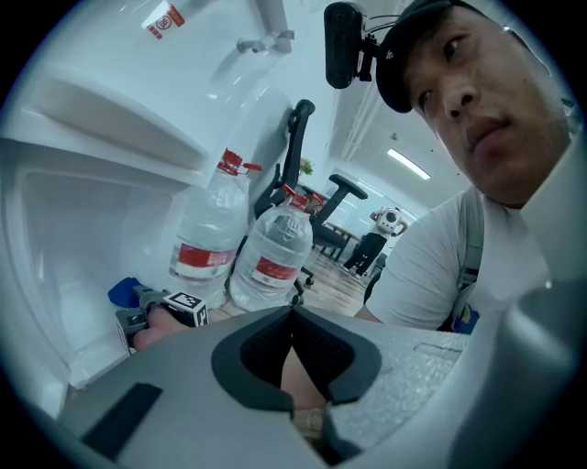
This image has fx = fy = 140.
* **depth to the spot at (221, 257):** 0.380 metres
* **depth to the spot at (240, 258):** 0.530 metres
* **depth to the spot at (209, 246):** 0.340 metres
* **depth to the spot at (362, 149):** 2.178 metres
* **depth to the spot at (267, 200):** 0.690 metres
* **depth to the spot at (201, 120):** 0.137 metres
